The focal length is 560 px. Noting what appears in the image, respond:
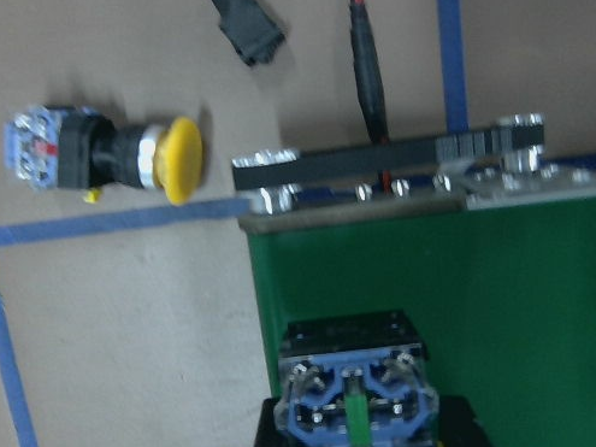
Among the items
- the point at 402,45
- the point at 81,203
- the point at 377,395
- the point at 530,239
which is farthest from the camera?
the point at 81,203

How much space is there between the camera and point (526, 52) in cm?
24.9

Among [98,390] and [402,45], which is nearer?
[402,45]

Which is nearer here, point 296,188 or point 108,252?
point 296,188

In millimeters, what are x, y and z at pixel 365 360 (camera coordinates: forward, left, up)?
(134, -16, -33)

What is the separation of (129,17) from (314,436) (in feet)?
0.683

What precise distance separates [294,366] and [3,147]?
0.682 ft

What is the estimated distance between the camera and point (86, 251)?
28.0 centimetres

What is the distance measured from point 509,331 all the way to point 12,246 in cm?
23.4

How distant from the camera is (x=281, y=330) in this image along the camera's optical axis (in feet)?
0.678

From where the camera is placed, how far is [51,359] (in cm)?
29.2

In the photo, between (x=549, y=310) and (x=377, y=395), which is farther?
(x=549, y=310)

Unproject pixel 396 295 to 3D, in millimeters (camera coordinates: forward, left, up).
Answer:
(201, -36, -26)

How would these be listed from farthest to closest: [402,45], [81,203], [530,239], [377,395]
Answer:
[81,203]
[402,45]
[530,239]
[377,395]

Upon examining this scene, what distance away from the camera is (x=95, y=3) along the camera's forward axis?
0.256 metres

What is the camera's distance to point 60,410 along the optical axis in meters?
0.297

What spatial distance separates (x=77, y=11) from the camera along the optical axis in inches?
10.13

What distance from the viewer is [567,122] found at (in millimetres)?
254

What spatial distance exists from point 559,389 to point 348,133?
0.140 m

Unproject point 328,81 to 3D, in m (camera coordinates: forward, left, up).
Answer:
(0.256, -0.014, 0.065)

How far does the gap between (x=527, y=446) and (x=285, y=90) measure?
0.181 metres

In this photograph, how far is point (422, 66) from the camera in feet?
0.828

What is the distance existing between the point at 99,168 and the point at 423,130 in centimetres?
14.5
